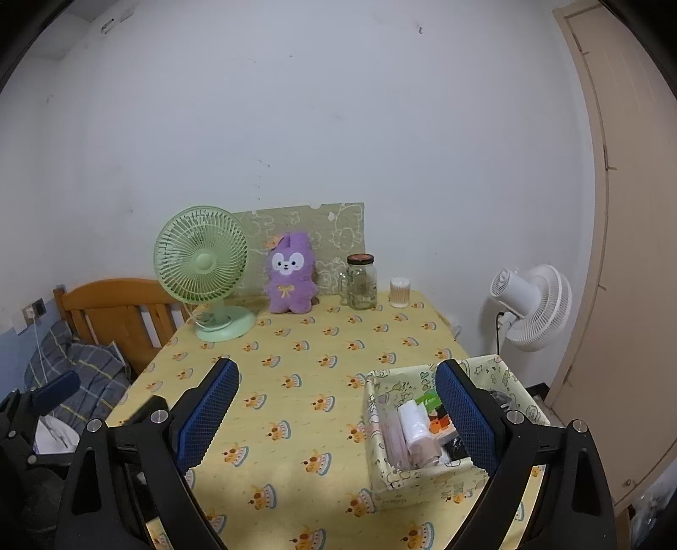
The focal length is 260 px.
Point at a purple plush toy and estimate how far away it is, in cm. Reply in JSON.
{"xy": [292, 289], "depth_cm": 68.3}
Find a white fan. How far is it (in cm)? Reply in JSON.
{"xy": [537, 295], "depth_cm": 62.5}
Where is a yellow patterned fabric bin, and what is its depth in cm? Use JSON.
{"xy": [455, 482], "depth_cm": 18.6}
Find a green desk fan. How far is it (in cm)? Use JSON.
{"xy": [201, 247], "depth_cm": 47.1}
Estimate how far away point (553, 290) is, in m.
0.57
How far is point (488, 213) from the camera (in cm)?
72.4
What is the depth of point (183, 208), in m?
0.69
